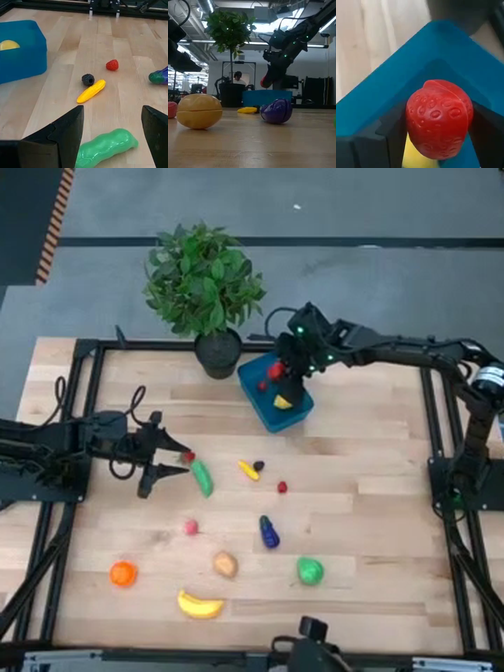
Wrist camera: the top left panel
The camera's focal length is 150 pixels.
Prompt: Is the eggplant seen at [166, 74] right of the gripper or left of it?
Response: Right.

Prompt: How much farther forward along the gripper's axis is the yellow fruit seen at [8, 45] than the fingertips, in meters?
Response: 0.212 meters.

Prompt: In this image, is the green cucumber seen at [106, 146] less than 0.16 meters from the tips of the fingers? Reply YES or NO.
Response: YES.

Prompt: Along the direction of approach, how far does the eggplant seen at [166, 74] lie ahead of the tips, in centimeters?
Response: 18.3 centimeters.

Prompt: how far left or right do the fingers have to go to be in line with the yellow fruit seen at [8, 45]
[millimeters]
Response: 193 millimeters left.

